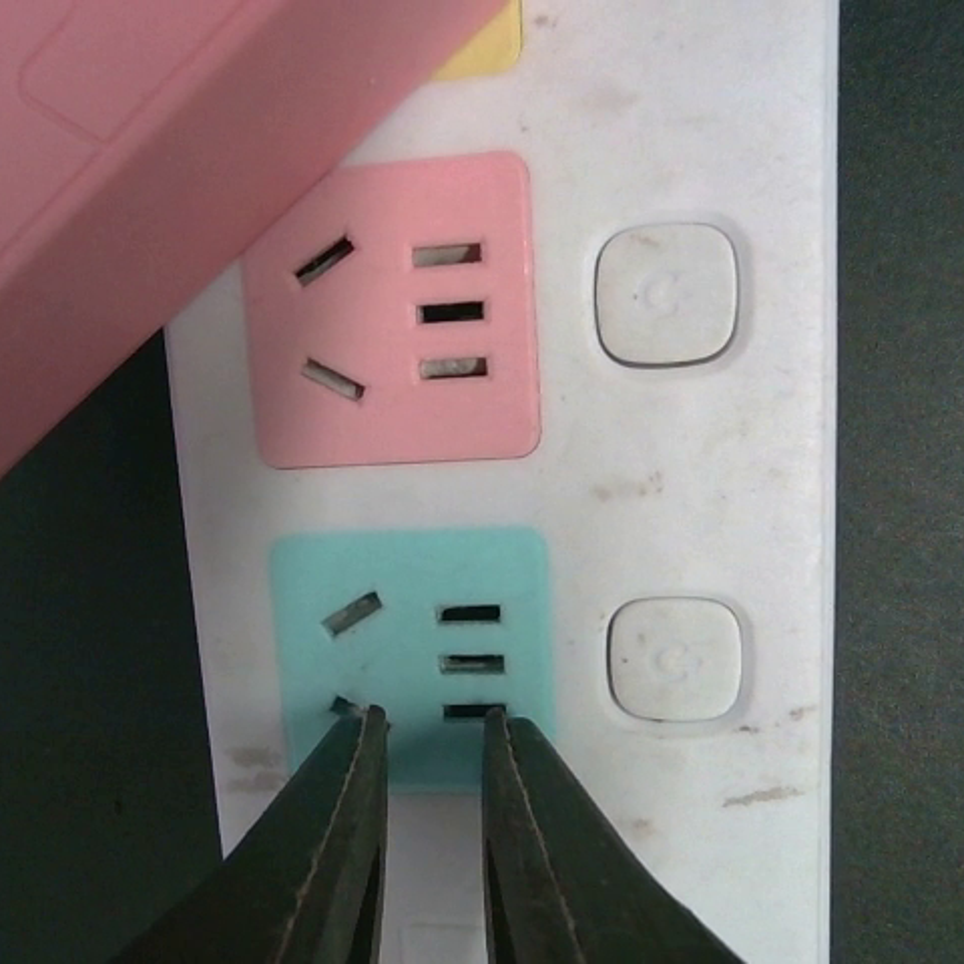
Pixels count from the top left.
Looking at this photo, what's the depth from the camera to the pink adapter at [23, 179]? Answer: 6.2 cm
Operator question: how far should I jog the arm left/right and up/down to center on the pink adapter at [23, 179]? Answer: left: 3.3 cm, up: 6.6 cm
